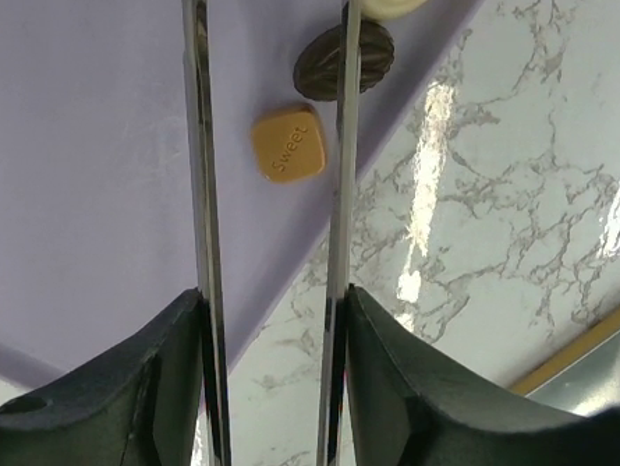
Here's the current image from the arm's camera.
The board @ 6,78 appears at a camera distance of 8 inches.
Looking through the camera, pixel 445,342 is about 10 inches away.
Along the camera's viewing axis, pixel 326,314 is 9 inches out.
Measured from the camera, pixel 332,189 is 8 inches away.
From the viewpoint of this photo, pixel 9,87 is 8 inches away.
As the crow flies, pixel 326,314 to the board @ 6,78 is 6 inches.
